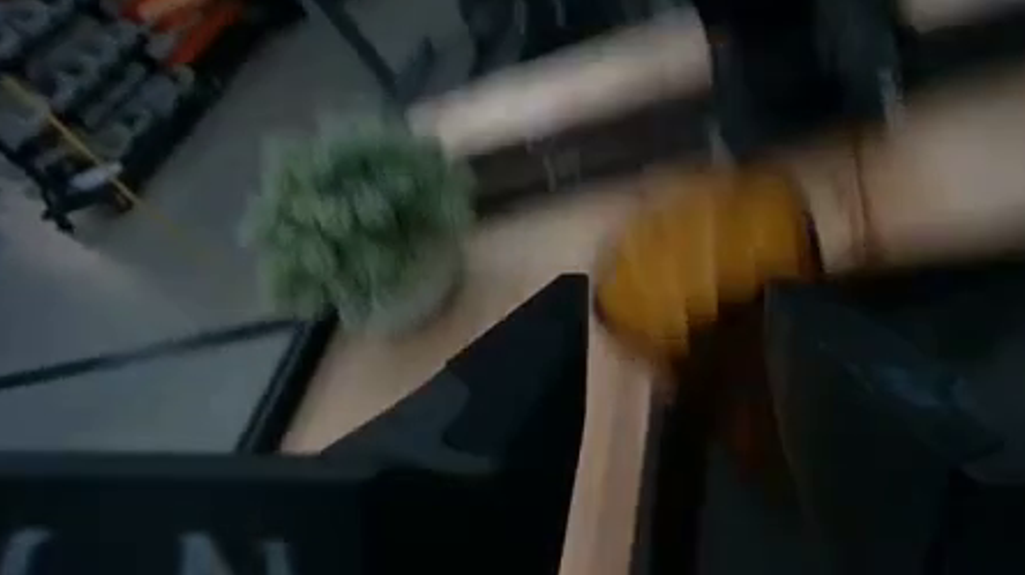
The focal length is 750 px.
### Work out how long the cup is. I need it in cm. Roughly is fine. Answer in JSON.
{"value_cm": 9}

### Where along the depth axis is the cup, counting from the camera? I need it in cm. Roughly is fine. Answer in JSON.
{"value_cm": 28}

